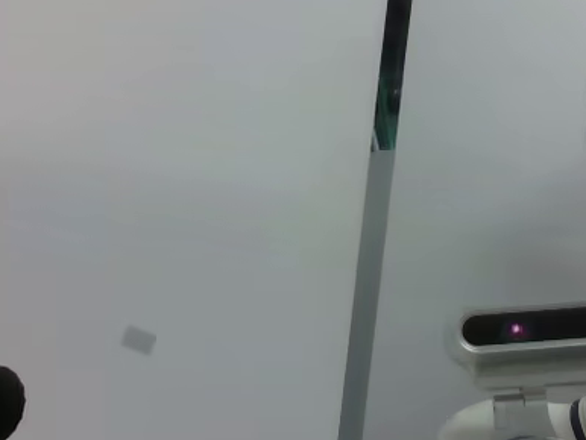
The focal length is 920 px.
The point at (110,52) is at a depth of 906 mm.
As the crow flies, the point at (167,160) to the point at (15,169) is 142 mm.
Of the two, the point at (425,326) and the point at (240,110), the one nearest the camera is the point at (240,110).
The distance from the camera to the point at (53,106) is 893 mm.
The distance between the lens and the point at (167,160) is 887 mm.
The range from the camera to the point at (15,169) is 880 mm.
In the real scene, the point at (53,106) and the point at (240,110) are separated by 178 mm, point to point.
